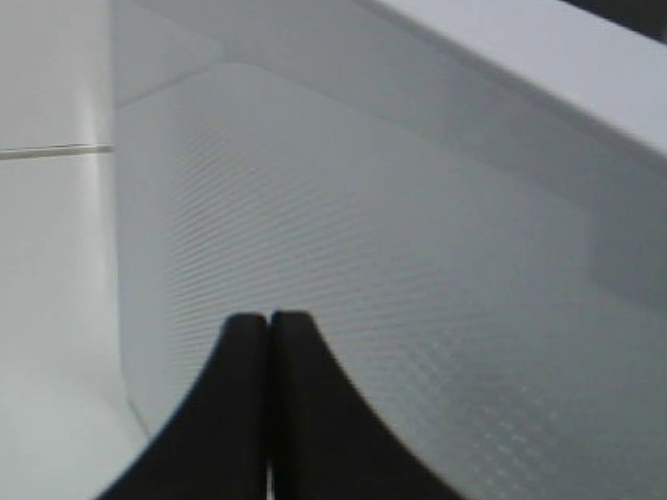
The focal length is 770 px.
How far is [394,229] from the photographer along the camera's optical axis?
142 mm

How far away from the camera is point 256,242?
0.187 m

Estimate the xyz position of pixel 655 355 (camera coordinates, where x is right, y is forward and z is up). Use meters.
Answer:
(0.041, 0.107, -0.013)

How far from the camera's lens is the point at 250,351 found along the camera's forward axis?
0.103 m

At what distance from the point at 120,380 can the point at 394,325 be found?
0.256 metres

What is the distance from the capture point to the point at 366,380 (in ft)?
0.545

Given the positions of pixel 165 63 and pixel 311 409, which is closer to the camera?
pixel 311 409

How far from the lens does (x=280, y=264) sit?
0.594ft

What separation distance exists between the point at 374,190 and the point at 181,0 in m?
0.075

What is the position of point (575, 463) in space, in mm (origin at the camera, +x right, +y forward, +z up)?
(36, 126, -32)

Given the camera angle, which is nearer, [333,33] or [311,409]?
[311,409]

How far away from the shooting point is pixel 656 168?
98mm

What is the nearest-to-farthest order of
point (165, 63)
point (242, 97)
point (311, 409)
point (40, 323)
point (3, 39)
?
point (311, 409)
point (242, 97)
point (165, 63)
point (40, 323)
point (3, 39)

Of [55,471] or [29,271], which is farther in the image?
[29,271]

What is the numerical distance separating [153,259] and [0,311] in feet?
0.640

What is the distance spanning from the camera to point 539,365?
12.5cm

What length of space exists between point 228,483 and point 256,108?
0.106 metres

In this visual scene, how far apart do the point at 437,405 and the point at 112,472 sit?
0.752 ft

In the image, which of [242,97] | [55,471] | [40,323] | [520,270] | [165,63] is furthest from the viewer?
[40,323]

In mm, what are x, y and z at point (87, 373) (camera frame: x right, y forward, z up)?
(-120, 377, -60)

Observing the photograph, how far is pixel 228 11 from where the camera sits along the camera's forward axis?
0.537 feet

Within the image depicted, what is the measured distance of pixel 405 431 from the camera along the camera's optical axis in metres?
0.161

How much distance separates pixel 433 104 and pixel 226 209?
8.4cm
